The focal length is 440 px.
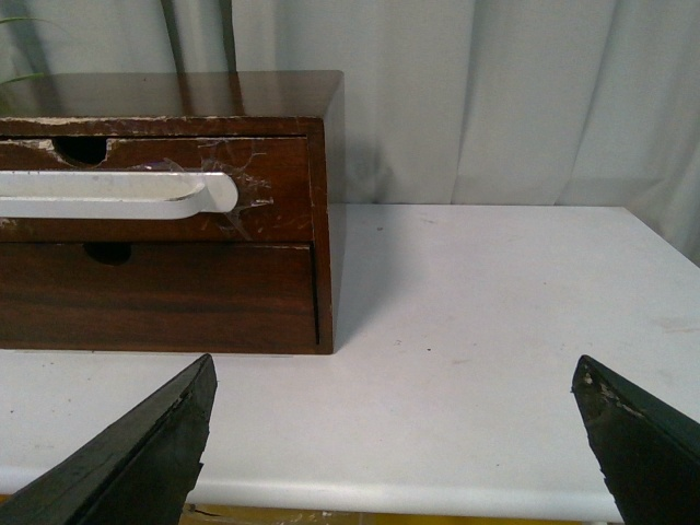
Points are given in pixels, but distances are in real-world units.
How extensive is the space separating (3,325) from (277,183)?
297 millimetres

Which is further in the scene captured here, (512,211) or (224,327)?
(512,211)

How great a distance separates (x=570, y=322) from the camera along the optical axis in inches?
17.10

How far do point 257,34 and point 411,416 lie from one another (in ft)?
1.56

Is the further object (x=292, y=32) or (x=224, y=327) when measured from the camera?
(x=292, y=32)

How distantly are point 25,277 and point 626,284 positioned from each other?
23.53 inches

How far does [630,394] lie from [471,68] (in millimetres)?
553

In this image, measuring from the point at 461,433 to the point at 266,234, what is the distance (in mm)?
207

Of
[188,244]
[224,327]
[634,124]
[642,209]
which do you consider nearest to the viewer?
[188,244]

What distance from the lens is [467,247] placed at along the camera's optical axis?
56.4 centimetres

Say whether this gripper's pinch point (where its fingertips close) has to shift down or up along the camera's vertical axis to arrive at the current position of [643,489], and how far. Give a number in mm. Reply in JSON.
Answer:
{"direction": "down", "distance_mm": 18}

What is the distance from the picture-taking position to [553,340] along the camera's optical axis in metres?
0.41

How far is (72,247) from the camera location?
0.34 m

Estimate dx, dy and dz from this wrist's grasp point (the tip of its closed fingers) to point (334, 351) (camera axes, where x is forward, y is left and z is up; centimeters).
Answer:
(29.8, 2.3, -5.4)

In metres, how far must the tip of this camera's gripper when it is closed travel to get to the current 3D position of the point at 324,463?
0.23

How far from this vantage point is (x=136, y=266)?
34.4 cm

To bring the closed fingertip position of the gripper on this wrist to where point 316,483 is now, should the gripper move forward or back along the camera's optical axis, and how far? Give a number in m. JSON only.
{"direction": "forward", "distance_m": 0.189}

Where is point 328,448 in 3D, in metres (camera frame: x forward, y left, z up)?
(0.312, 0.016, -0.130)

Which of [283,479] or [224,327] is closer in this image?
[283,479]

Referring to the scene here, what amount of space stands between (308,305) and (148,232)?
13.6 cm

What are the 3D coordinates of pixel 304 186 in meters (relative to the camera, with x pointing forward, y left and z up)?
(0.306, 0.032, 0.057)

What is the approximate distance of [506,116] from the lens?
58.1cm

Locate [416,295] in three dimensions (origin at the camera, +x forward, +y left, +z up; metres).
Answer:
(0.475, -0.072, -0.031)

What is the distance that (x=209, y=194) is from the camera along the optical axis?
306 mm

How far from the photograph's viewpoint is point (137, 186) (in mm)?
302

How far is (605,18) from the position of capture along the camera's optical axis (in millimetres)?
514

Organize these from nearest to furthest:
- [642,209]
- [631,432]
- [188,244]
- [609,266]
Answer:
1. [631,432]
2. [188,244]
3. [609,266]
4. [642,209]
